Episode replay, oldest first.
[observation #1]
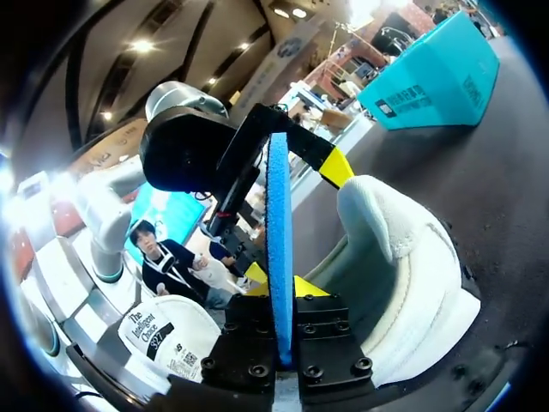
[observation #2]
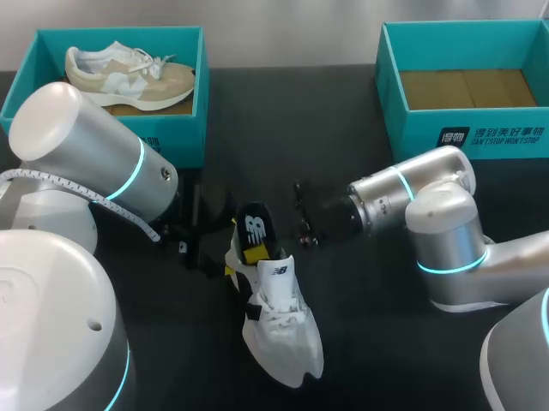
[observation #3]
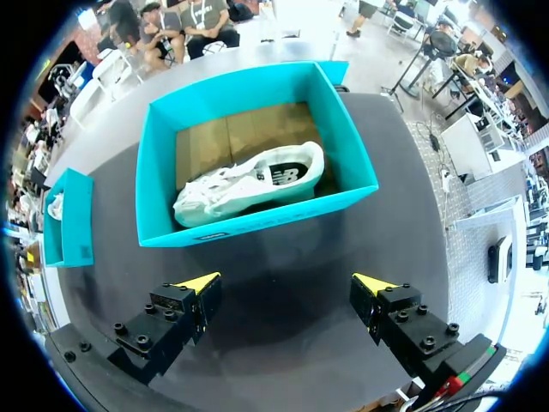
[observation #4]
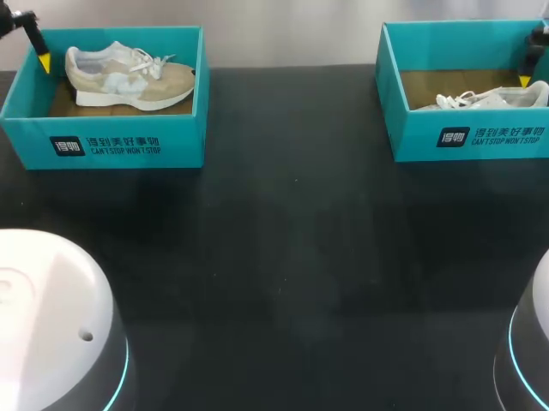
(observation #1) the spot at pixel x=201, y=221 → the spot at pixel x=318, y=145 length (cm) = 150
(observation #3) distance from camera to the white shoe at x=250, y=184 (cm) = 26
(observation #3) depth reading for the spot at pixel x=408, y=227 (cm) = 38
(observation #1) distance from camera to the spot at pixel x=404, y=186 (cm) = 23
